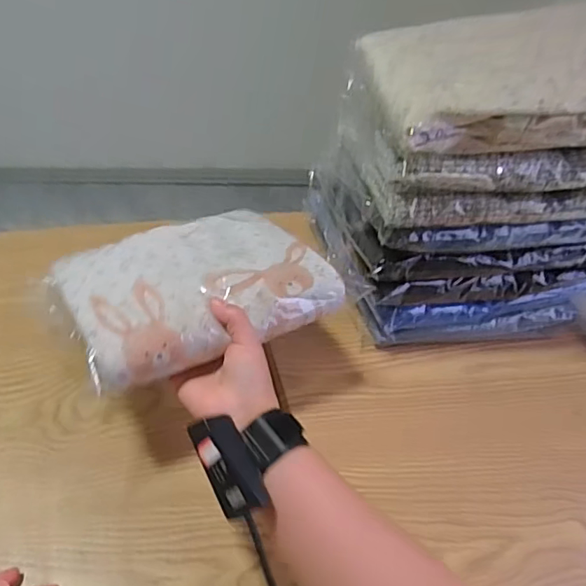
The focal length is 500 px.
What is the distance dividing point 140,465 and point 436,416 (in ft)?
1.021

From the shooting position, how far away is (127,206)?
6.820ft

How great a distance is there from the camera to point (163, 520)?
41.1 cm

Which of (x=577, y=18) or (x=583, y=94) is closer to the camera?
(x=583, y=94)

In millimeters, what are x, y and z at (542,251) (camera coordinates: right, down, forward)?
(244, -35, 578)

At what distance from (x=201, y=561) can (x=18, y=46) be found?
227.7cm

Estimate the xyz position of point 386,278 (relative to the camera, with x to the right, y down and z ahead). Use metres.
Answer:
(0.088, -0.009, 0.542)

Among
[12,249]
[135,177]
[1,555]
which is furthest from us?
[135,177]

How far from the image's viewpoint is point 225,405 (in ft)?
1.239

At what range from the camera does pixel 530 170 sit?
1.595 feet

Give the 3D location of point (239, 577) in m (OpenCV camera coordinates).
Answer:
(-0.046, 0.239, 0.387)

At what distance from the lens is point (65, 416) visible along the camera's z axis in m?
0.463

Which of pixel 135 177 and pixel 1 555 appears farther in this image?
pixel 135 177

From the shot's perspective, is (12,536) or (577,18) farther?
(577,18)

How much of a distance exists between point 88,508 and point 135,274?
0.217 m

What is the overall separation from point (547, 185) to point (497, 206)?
3.9 centimetres

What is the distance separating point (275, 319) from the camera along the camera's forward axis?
0.437 m

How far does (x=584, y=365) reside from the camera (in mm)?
640

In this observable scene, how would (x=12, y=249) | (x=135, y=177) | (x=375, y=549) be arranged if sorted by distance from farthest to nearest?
(x=135, y=177) > (x=12, y=249) > (x=375, y=549)

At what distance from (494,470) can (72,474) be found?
409 mm

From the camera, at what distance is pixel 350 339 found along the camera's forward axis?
61.2cm

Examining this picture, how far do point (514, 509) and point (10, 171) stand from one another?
2056 millimetres

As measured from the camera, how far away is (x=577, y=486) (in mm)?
520
